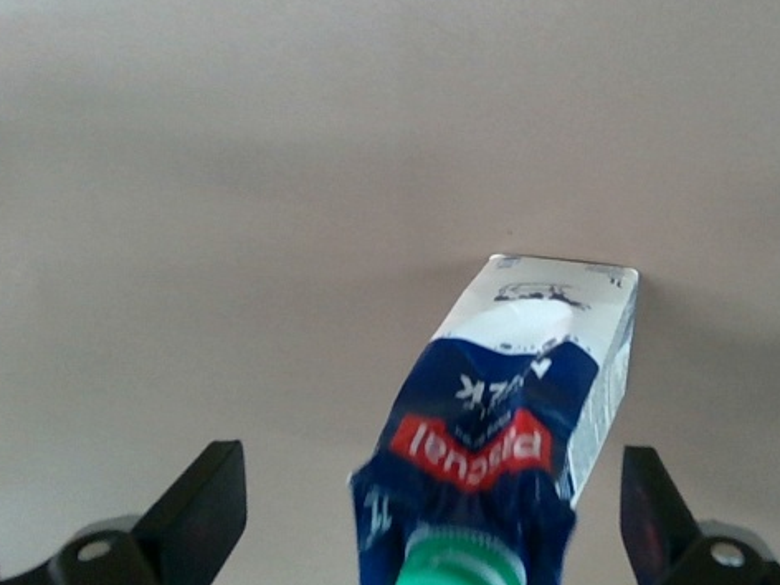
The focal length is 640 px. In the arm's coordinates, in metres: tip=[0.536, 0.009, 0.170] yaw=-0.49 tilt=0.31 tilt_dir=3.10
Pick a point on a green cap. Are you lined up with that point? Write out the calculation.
Green cap: at (461, 577)
Going straight down, the gripper lands at: (478, 392)
Gap right in the image ~ 0.013 m, ignoring height (the point only appears left of the landing spot because of the viewpoint)
Gap up in the image ~ -0.014 m
Image right, in the arm's axes = (cos(yaw), sin(yaw)) = (cos(-0.49), sin(-0.49)) = (0.882, -0.471)
Image up, in the arm's axes = (-sin(yaw), cos(yaw)) = (0.471, 0.882)
Move = gap right * image right + gap up * image up = 0.013 * (0.882, -0.471) + (-0.014) * (0.471, 0.882) = (0.005, -0.018) m
Target = tip + move = (0.536, 0.009) + (0.005, -0.018) = (0.541, -0.009) m
Length of the move = sqrt(0.005**2 + (-0.018)**2) = 0.019 m
Lined up (within 0.02 m)? 0.019 < 0.02, so yes
